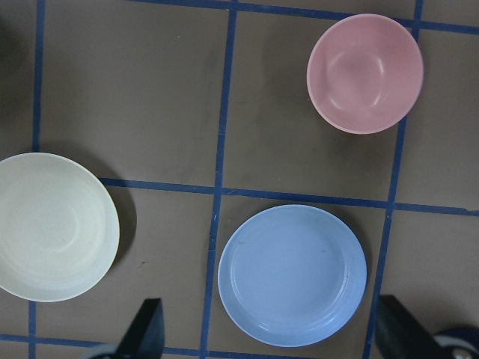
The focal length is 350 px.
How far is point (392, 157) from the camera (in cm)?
46.9
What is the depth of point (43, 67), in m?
0.449
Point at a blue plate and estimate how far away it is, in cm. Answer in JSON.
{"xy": [292, 274], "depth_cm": 48.5}
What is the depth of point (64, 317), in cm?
49.2
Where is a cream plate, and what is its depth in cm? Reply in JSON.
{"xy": [52, 226], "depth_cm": 46.8}
